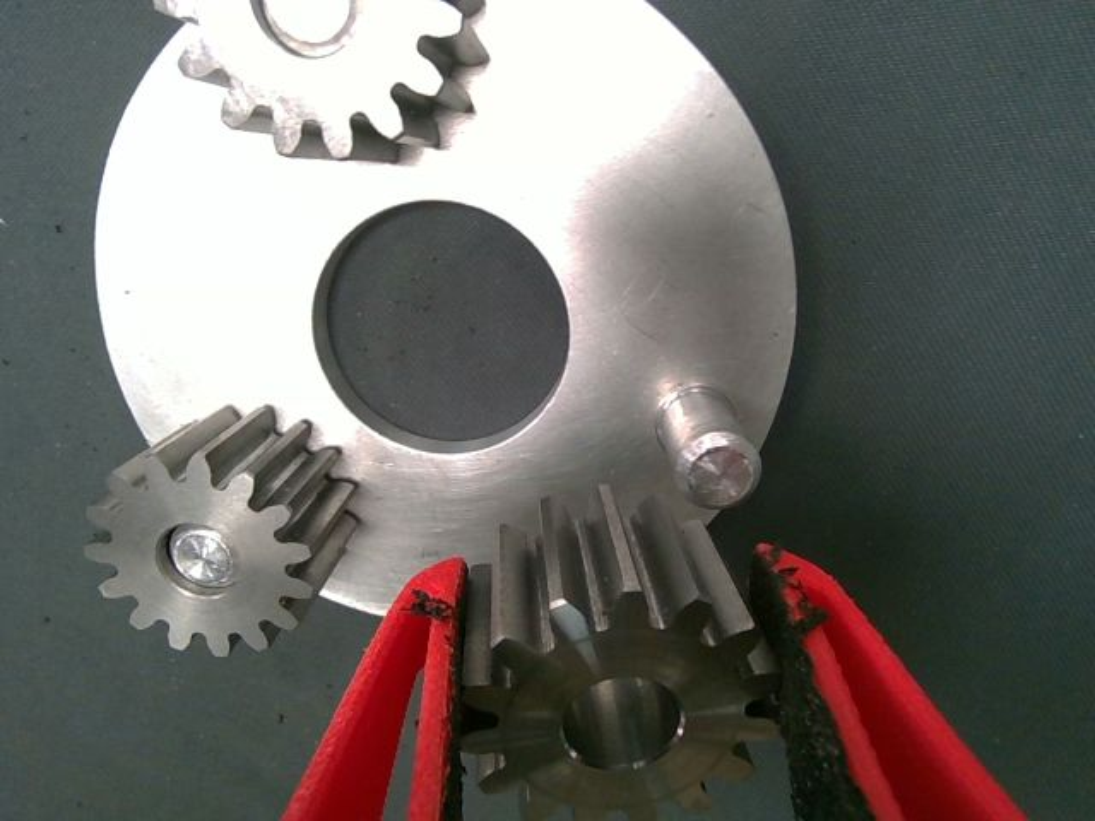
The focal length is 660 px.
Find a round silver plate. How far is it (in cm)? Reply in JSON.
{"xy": [606, 141], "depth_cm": 11.6}
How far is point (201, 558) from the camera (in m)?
0.115
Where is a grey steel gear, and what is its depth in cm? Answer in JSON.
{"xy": [226, 522], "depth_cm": 11.1}
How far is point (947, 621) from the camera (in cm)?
15.1
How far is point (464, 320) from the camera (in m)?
0.133
